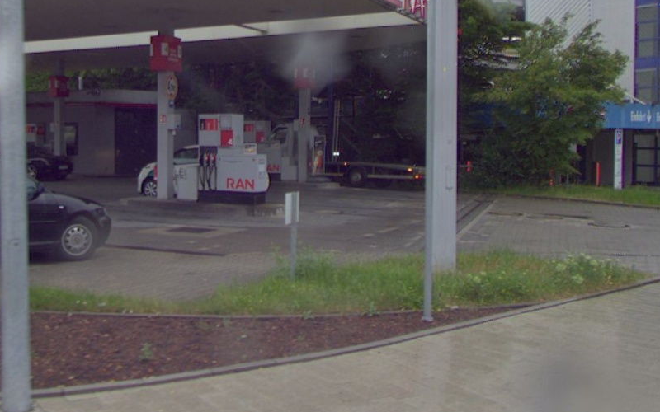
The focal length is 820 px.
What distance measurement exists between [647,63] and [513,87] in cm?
1877

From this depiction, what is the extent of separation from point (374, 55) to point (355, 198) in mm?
9850

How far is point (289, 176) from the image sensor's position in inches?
1090

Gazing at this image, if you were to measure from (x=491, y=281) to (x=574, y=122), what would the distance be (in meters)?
19.1

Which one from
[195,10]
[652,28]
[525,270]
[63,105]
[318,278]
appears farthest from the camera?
[652,28]

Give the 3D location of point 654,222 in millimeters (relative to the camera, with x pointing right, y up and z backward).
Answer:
(6495, -295, -18540)

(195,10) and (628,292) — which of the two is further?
(195,10)

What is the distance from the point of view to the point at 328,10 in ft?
67.1

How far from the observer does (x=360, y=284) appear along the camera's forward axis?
25.0 ft

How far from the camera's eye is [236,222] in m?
16.1

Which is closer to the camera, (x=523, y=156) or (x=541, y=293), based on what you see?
(x=541, y=293)

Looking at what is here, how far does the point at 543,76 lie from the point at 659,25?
23.0 m

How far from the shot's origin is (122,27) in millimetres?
22510

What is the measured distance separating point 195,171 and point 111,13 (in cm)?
463

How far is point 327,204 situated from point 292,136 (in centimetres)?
941

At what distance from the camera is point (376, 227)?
1588cm

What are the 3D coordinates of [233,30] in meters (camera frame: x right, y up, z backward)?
(-2.94, 5.20, -24.81)

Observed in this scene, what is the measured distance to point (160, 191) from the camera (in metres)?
19.5

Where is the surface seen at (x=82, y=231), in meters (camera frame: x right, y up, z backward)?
(-3.32, -0.34, -10.67)

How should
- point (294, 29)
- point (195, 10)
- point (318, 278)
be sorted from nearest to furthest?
1. point (318, 278)
2. point (195, 10)
3. point (294, 29)

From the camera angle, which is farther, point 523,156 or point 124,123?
point 124,123

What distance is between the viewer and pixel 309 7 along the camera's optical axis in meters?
19.9

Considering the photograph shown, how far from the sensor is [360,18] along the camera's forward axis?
23386 mm
